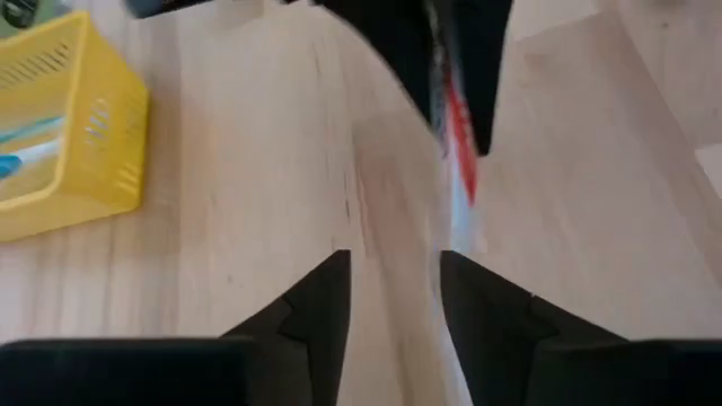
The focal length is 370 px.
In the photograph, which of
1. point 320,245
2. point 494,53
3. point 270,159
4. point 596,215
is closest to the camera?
point 494,53

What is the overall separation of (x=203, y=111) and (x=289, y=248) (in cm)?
11.4

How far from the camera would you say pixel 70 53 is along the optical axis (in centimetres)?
22.4

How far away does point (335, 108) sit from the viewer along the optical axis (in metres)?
0.203

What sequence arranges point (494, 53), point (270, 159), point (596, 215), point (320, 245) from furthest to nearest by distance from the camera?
point (270, 159), point (320, 245), point (596, 215), point (494, 53)

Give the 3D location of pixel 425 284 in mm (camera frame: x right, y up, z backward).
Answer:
(27, -35, -162)

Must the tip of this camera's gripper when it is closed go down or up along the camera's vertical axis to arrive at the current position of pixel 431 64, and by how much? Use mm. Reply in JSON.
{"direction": "up", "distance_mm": 62}

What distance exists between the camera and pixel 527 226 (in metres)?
0.157

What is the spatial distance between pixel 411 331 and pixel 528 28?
16.0 centimetres

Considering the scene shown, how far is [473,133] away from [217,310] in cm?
15.1

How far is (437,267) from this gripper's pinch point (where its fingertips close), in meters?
0.058

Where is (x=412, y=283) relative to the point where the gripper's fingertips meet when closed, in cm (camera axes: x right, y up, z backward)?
(1.2, -1.5, -5.4)

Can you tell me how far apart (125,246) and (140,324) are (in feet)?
0.161

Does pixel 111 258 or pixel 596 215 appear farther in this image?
pixel 111 258

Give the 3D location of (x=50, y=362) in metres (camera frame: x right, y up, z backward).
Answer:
(-0.030, -0.015, -0.035)

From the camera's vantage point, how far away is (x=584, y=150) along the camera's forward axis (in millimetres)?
160

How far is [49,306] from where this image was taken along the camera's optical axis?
219 millimetres

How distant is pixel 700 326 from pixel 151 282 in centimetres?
25.1

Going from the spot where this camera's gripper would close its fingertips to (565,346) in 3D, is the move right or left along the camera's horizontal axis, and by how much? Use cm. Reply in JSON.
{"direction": "right", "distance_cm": 2.0}

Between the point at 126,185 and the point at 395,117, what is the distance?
0.160 metres

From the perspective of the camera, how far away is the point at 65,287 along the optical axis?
8.65 inches

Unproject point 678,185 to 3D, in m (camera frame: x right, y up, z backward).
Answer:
(0.127, 0.008, -0.146)

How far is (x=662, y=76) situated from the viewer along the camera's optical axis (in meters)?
0.160

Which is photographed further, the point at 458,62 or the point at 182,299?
the point at 182,299

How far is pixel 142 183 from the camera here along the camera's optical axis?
22.7cm

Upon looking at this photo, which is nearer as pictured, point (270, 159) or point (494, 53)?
point (494, 53)

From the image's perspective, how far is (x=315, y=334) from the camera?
64mm
